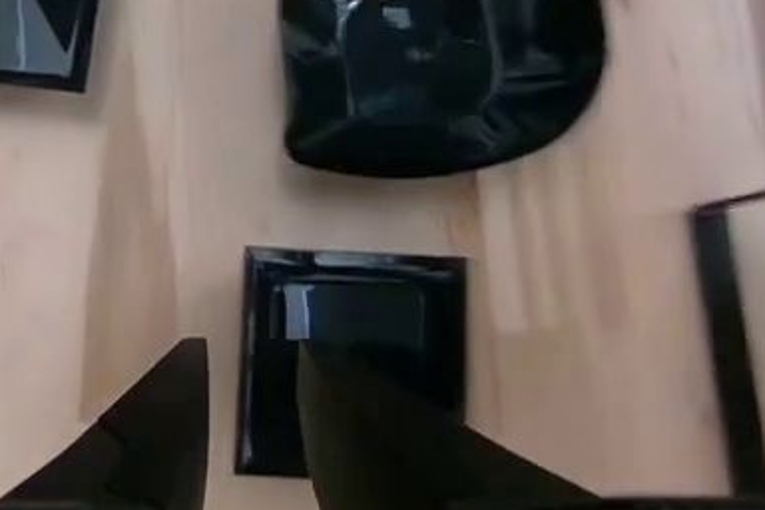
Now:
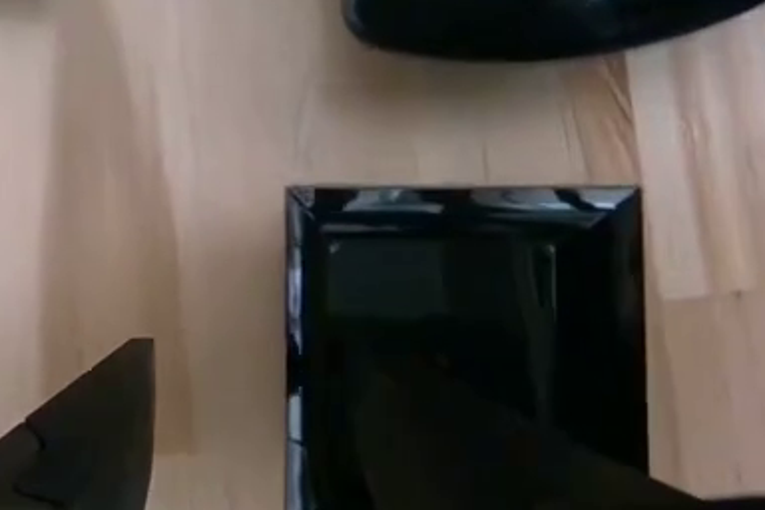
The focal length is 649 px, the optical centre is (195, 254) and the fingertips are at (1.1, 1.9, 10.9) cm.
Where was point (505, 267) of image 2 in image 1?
[389, 306]
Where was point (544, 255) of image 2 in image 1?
[417, 299]
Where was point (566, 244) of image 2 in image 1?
[431, 292]
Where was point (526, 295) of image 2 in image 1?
[406, 324]
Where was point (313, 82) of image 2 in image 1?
[274, 179]
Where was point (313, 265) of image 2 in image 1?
[260, 298]
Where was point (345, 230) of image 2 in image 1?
[281, 277]
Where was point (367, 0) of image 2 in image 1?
[300, 139]
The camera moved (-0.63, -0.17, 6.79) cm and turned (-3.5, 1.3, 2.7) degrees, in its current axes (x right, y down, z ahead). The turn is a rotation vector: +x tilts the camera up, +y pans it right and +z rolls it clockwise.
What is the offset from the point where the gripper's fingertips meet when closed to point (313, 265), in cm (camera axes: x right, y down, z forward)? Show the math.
In image 1: (260, 298)
Lens distortion: small
Without the rotation = (260, 298) rotated by (3.5, -1.3, -2.7) degrees = (246, 256)
Shift in x = 246 - 313 = -67 px
Pixels from centre = 246 - 195 = 51 px
Depth = (focal length · move right - pixels from centre · move ahead) / shift = (649 · (-0.63) - 51 · 6.79) / (-67) = (-408.87 - 346.29) / (-67) = -755.16 / (-67) = 11.3 cm
Right of the camera = (x - centre x) · depth / focal length = (313 - 195) · 11.3 / 649 = 2.1 cm
Down from the camera = (y - centre y) · depth / focal length = (265 - 254) · 11.3 / 649 = 0.2 cm
Offset = (right, down, depth) - fingertips = (2.1, 0.2, 11.3) - (1.1, 1.9, 10.9) = (1.0, -1.7, 0.4) cm
Between the fingers? maybe
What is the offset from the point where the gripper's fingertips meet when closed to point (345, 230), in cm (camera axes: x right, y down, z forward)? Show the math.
In image 1: (281, 277)
Lens distortion: small
Without the rotation = (281, 277) rotated by (3.5, -1.3, -2.7) degrees = (266, 234)
Shift in x = 266 - 345 = -79 px
Pixels from centre = 266 - 195 = 71 px
Depth = (focal length · move right - pixels from centre · move ahead) / shift = (649 · (-0.63) - 71 · 6.79) / (-79) = (-408.87 - 482.09) / (-79) = -890.96 / (-79) = 11.3 cm
Right of the camera = (x - centre x) · depth / focal length = (345 - 195) · 11.3 / 649 = 2.6 cm
Down from the camera = (y - centre y) · depth / focal length = (230 - 254) · 11.3 / 649 = -0.4 cm
Offset = (right, down, depth) - fingertips = (2.6, -0.4, 11.3) - (1.1, 1.9, 10.9) = (1.5, -2.3, 0.4) cm
Between the fingers? no
